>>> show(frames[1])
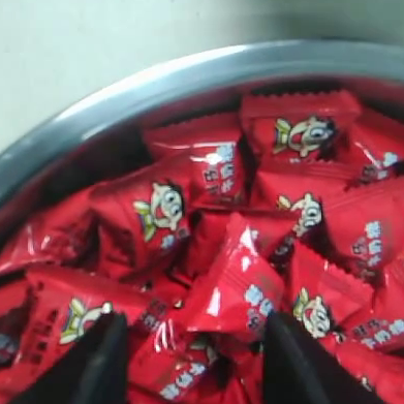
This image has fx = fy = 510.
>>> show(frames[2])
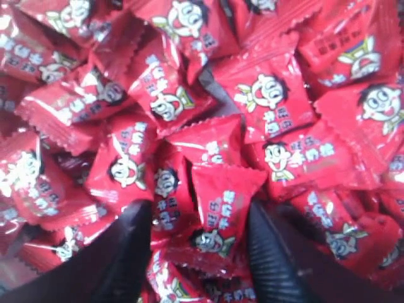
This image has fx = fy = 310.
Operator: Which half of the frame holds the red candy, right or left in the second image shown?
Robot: left
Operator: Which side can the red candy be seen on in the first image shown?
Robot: right
